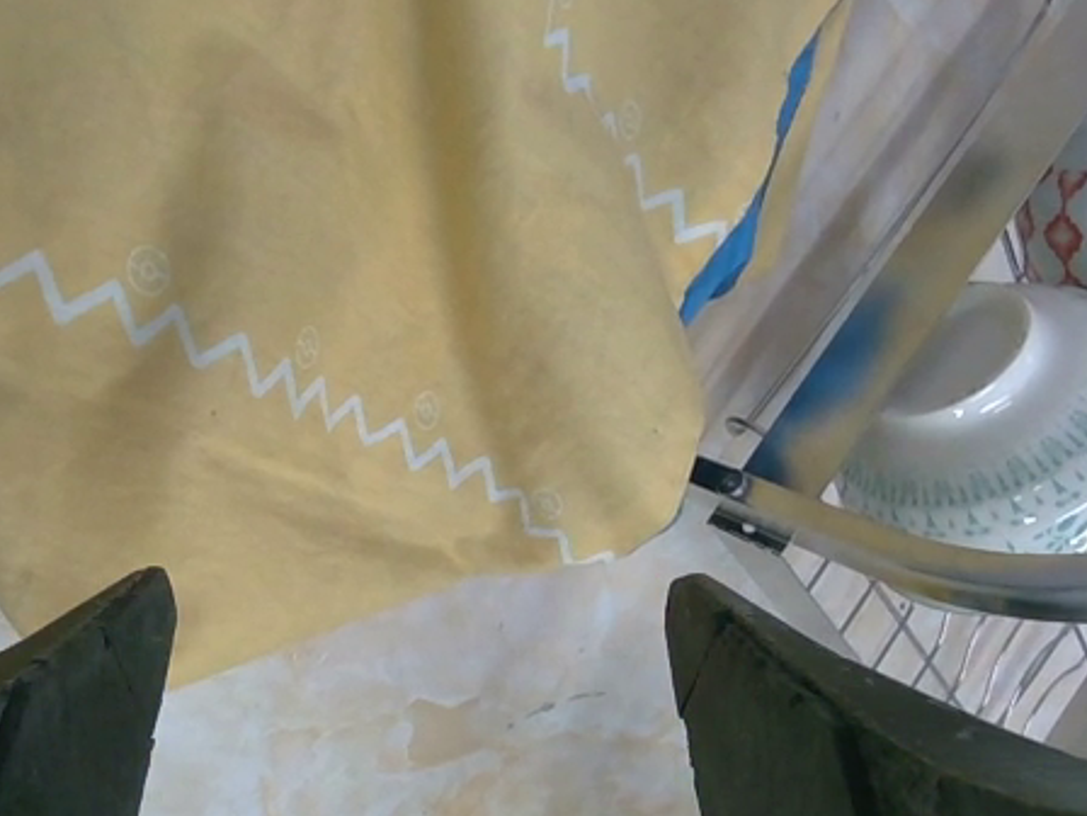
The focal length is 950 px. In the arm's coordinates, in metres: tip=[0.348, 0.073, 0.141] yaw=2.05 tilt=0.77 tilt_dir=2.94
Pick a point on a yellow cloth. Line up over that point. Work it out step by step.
Yellow cloth: pixel (238, 244)
Where the gripper would land: (218, 459)
Error right in the image ≈ 0.012 m
Error up in the image ≈ 0.050 m
Image right, in the arm's axes = (cos(yaw), sin(yaw)) = (cos(2.05), sin(2.05)) = (-0.461, 0.887)
Image up, in the arm's axes = (-sin(yaw), cos(yaw)) = (-0.887, -0.461)
Move = error right * image right + error up * image up = 0.012 * (-0.461, 0.887) + 0.050 * (-0.887, -0.461) = (-0.050, -0.012) m
Target = tip + move = (0.348, 0.073) + (-0.050, -0.012) = (0.298, 0.061) m
Length of the move = sqrt((-0.050)^2 + (-0.012)^2) = 0.051 m
Lined up to begin with (within 0.02 m)? 0.051 >= 0.02, so no
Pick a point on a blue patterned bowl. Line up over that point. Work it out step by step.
Blue patterned bowl: pixel (1025, 438)
Where the gripper would land: (218, 459)
Error right in the image ≈ 0.205 m
Error up in the image ≈ -0.006 m, ignoring height (the point only appears above the landing spot because of the viewpoint)
Image right, in the arm's axes = (cos(yaw), sin(yaw)) = (cos(2.05), sin(2.05)) = (-0.461, 0.887)
Image up, in the arm's axes = (-sin(yaw), cos(yaw)) = (-0.887, -0.461)
Move = error right * image right + error up * image up = 0.205 * (-0.461, 0.887) + (-0.006) * (-0.887, -0.461) = (-0.089, 0.185) m
Target = tip + move = (0.348, 0.073) + (-0.089, 0.185) = (0.259, 0.258) m
Length of the move = sqrt((-0.089)^2 + 0.185^2) = 0.205 m
Lined up to begin with (within 0.02 m)? 0.205 >= 0.02, so no
